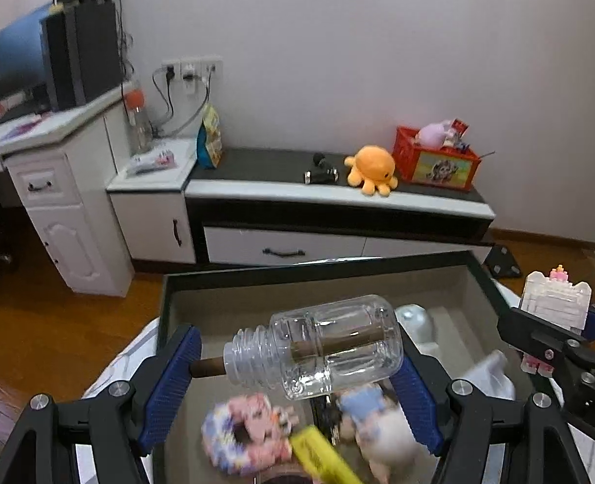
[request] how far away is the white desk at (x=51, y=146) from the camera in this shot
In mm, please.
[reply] ~625 millimetres.
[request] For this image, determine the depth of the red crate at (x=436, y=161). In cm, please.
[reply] ~105.6 centimetres.
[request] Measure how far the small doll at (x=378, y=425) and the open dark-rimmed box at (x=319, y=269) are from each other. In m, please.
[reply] ~0.128 metres.
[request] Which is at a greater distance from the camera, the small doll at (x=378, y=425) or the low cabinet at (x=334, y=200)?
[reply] The low cabinet.
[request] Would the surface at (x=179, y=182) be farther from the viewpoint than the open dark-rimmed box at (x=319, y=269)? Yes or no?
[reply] Yes.
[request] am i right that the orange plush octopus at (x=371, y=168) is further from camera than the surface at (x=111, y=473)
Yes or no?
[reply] Yes.
